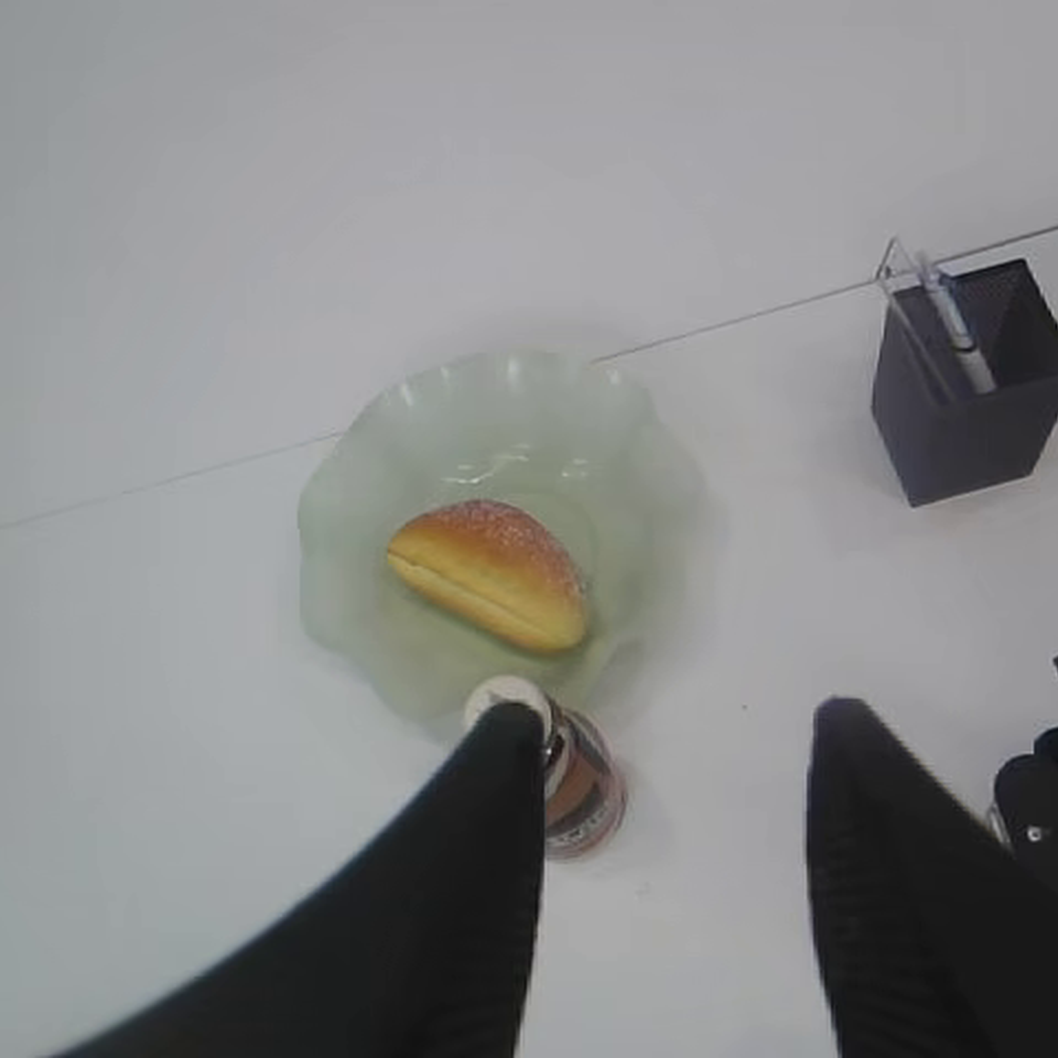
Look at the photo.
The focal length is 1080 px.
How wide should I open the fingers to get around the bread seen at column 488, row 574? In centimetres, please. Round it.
6
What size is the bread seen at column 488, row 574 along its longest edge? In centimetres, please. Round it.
11
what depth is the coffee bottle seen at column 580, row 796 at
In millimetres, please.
462
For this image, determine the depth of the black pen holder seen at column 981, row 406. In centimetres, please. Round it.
52
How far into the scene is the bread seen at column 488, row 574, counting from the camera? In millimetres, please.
548
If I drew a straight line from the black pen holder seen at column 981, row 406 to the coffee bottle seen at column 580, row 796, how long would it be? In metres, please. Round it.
0.26
